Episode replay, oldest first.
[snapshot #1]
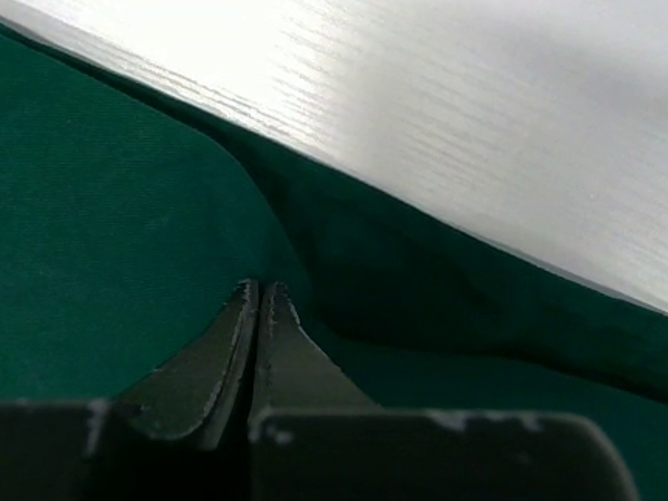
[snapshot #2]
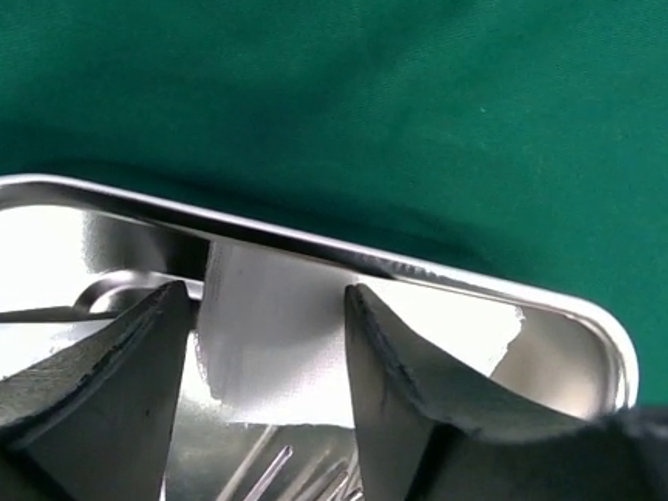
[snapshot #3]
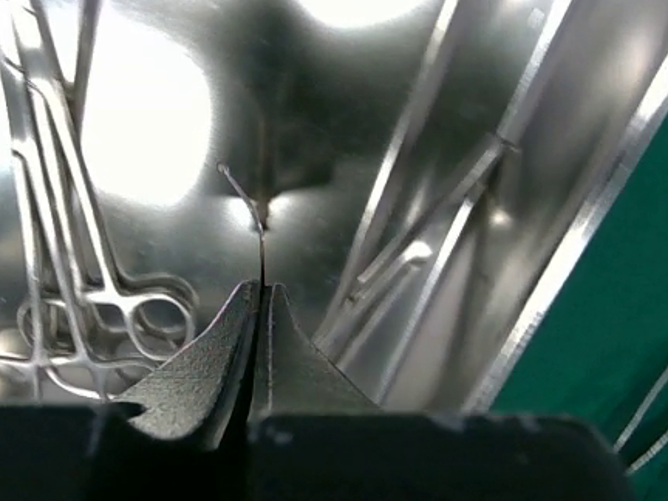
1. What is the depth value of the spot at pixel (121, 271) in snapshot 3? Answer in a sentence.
The estimated depth of the spot at pixel (121, 271) in snapshot 3 from the camera is 18.7 centimetres.
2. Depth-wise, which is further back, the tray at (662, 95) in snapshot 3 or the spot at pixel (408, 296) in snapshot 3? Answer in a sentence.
Looking at the tray at (662, 95) in snapshot 3 and the spot at pixel (408, 296) in snapshot 3, the one further back is the spot at pixel (408, 296) in snapshot 3.
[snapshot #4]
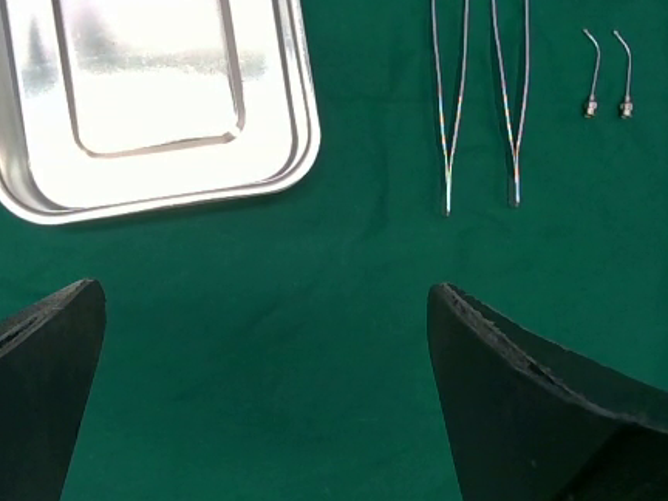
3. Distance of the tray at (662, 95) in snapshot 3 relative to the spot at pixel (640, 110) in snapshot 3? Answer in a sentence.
The spot at pixel (640, 110) in snapshot 3 and the tray at (662, 95) in snapshot 3 sit about 0.5 centimetres from each other.
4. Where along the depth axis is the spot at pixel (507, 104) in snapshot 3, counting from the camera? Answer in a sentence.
Seen from the camera, the spot at pixel (507, 104) in snapshot 3 lies at a depth of 17.2 centimetres.
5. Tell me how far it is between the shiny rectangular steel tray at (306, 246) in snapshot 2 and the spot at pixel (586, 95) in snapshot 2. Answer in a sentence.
The shiny rectangular steel tray at (306, 246) in snapshot 2 and the spot at pixel (586, 95) in snapshot 2 sit about 9.7 centimetres from each other.
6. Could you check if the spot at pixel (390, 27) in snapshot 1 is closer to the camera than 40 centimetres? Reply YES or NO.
YES
